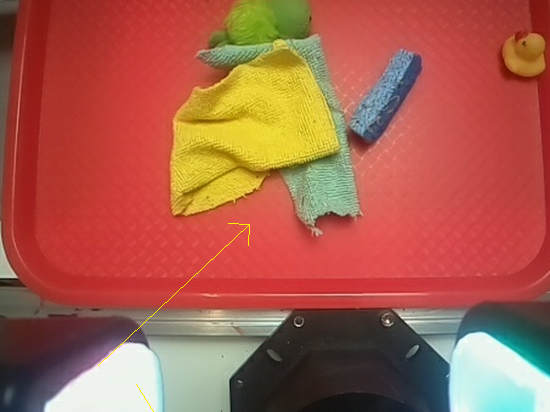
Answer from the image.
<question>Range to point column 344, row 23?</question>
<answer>approximately 28.9 cm</answer>
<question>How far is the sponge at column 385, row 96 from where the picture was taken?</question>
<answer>approximately 26.3 cm</answer>
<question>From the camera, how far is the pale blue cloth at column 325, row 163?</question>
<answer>approximately 27.3 cm</answer>
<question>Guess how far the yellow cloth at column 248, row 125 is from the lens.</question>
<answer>approximately 27.7 cm</answer>
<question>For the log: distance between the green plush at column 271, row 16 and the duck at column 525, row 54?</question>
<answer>approximately 18.1 cm</answer>
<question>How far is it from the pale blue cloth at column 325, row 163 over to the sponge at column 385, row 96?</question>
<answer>approximately 6.0 cm</answer>
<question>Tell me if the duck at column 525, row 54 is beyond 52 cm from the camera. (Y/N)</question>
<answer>N</answer>
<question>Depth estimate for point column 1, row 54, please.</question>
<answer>approximately 31.0 cm</answer>
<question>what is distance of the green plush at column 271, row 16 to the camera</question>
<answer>approximately 27.1 cm</answer>
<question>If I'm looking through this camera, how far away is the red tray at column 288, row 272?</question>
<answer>approximately 28.1 cm</answer>
